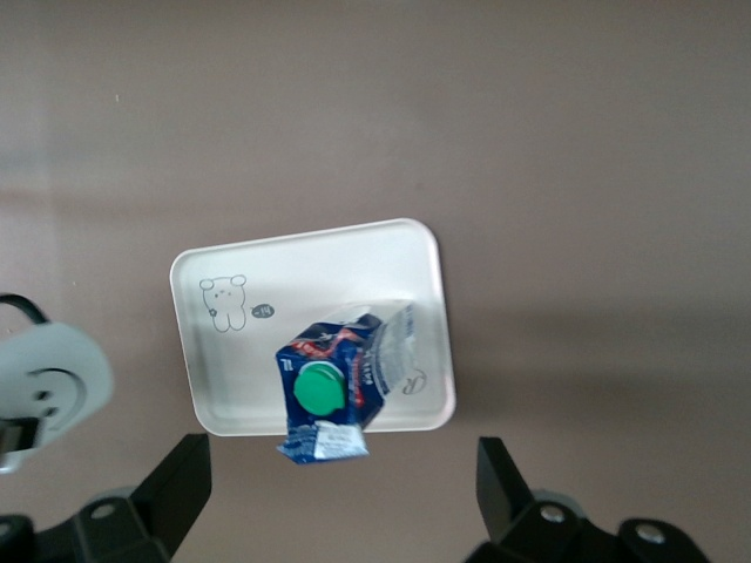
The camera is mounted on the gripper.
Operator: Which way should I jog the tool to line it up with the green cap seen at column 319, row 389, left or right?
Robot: Left.
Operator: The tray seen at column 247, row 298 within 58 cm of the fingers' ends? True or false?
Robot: True.
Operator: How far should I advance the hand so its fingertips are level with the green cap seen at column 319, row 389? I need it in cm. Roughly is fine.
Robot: 13 cm.
